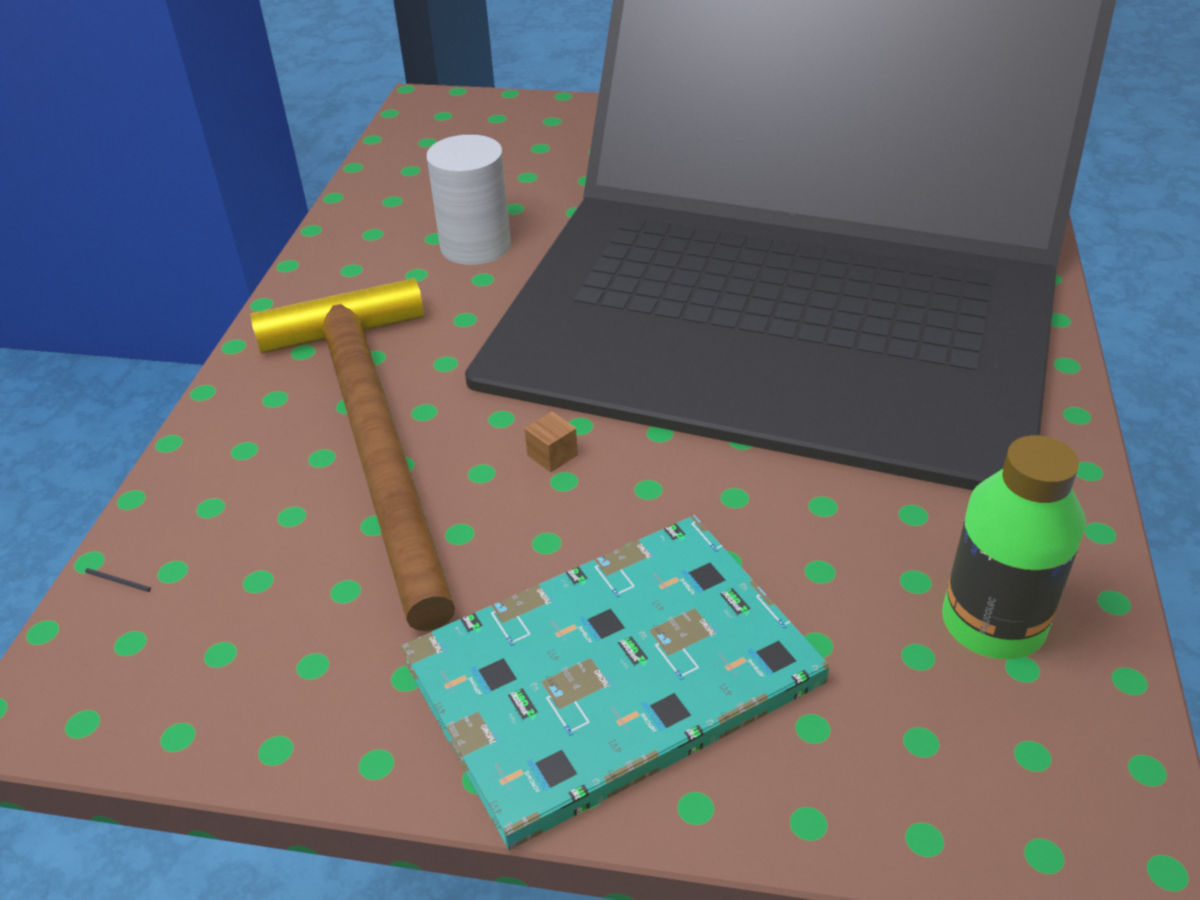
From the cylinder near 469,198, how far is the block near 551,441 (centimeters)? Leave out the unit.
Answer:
23.0
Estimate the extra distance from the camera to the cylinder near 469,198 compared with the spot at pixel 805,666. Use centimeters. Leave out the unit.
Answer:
25.5
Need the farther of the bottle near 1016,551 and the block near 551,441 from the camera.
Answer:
block
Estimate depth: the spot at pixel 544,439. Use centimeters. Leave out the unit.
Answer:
66.2
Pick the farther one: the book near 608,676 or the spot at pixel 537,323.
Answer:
spot at pixel 537,323
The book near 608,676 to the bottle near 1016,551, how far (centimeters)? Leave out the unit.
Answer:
19.4
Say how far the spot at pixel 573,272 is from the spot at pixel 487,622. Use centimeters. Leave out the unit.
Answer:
31.4
